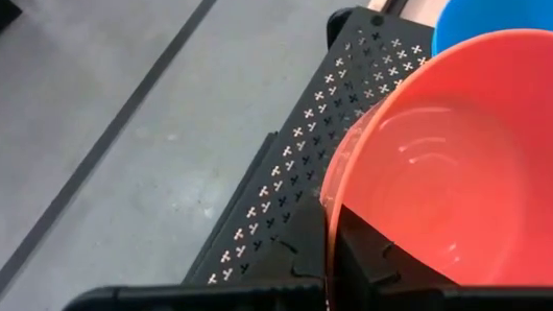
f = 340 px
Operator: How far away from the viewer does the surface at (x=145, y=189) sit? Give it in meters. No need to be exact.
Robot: 1.4
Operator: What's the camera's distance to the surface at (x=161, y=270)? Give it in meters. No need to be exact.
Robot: 1.3
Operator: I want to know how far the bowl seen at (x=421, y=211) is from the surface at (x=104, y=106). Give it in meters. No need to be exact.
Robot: 1.8
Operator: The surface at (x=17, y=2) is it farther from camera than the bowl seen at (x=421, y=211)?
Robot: yes
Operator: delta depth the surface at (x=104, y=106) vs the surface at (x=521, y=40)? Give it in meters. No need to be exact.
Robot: 1.6
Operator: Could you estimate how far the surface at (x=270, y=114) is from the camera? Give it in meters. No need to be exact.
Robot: 1.4
